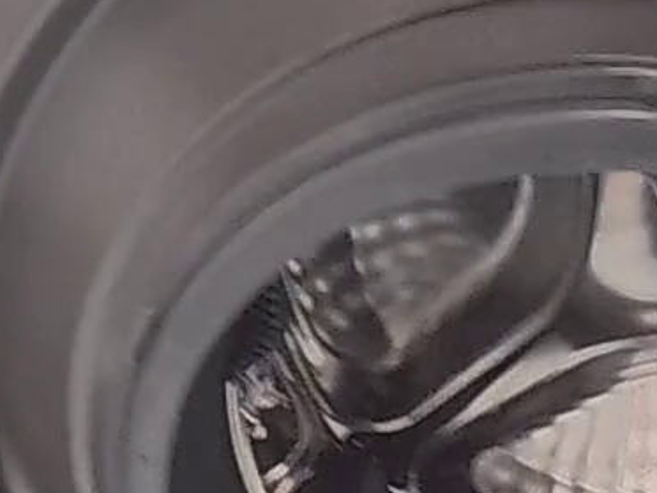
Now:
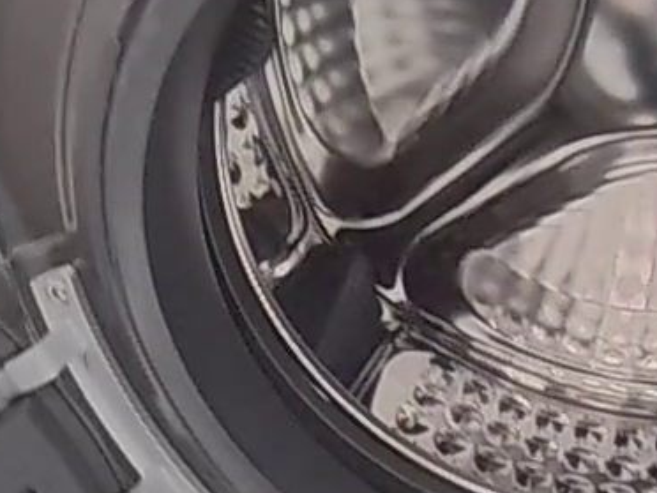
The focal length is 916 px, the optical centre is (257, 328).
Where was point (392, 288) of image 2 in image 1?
[406, 489]
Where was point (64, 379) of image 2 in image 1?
out of view
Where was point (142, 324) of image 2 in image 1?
out of view
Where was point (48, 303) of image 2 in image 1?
out of view
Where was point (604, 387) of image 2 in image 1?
out of view
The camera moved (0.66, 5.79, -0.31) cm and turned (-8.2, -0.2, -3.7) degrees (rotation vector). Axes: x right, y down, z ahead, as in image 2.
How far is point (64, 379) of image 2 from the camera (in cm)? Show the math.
Match in image 1: out of view, so can't triangulate
Estimated depth ≈ 37.8 cm
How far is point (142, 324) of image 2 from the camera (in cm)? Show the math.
Match in image 1: out of view, so can't triangulate
Estimated depth ≈ 35.1 cm
